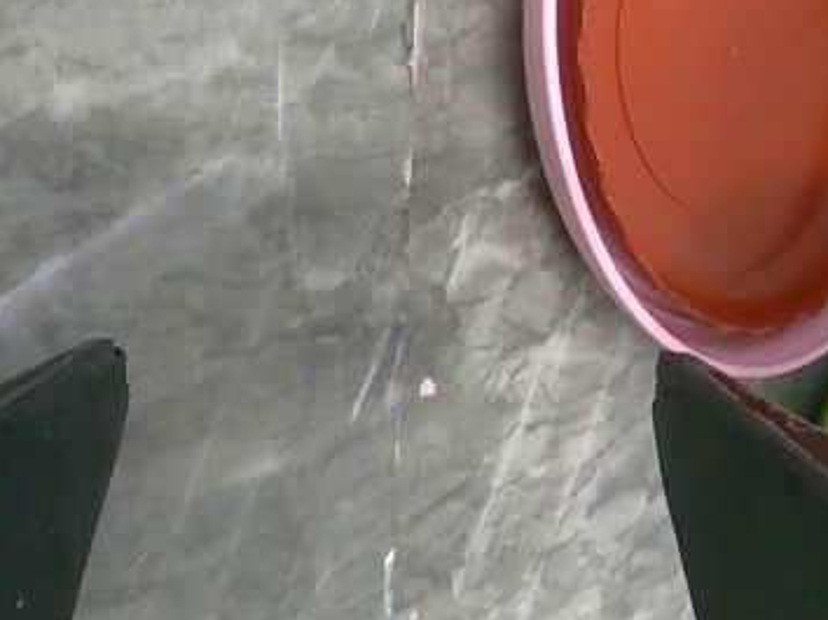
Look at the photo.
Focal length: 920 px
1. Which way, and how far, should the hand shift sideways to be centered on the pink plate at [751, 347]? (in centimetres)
Right by 10 cm
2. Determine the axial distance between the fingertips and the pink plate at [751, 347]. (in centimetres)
7 cm
